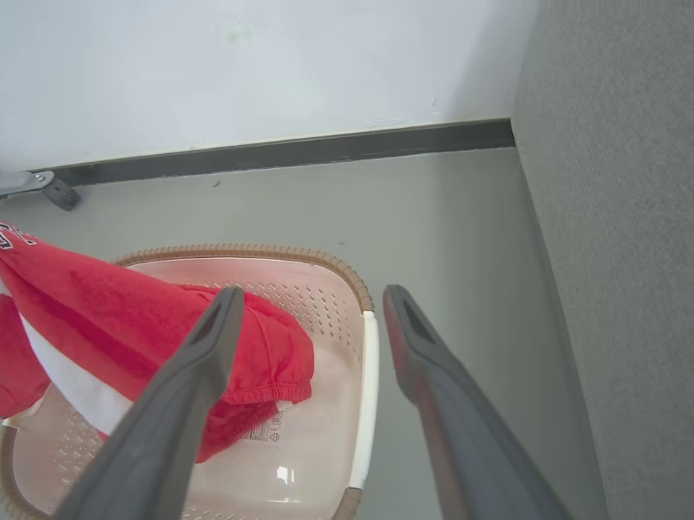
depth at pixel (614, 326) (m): 0.21
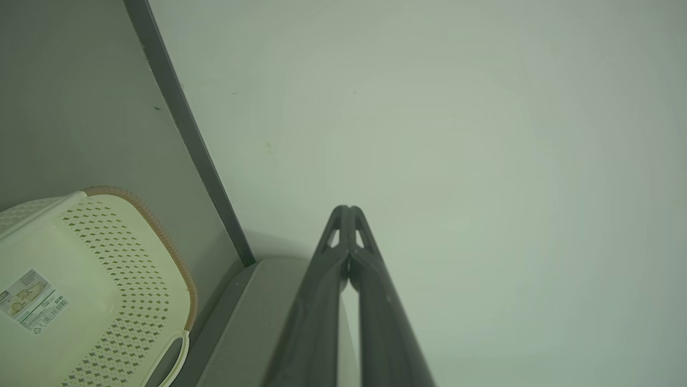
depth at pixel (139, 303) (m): 0.45
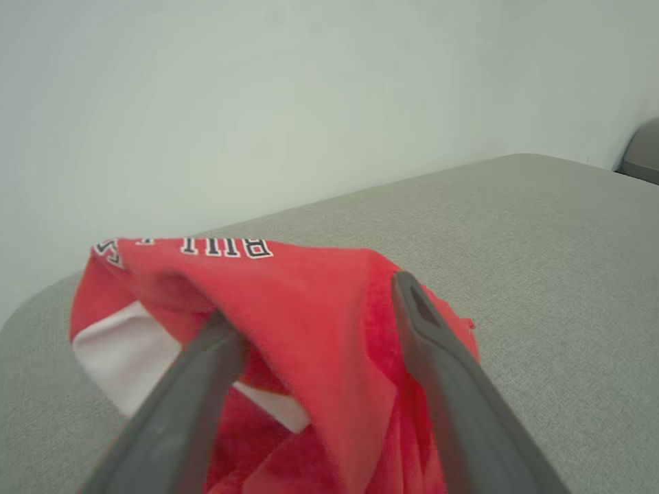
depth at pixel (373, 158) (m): 0.56
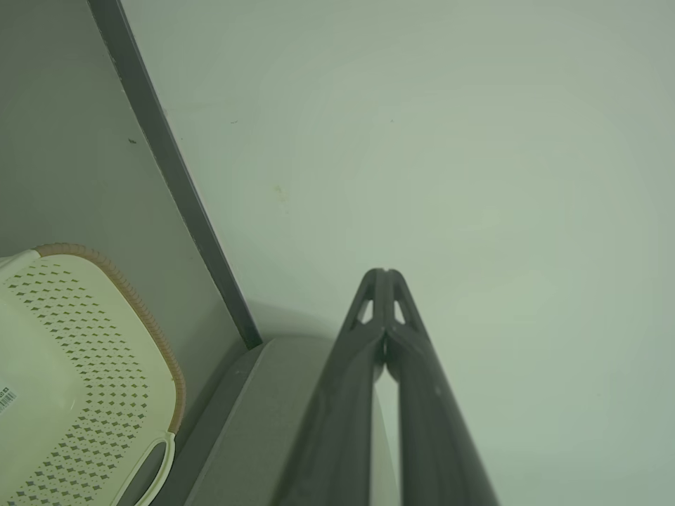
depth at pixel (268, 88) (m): 0.54
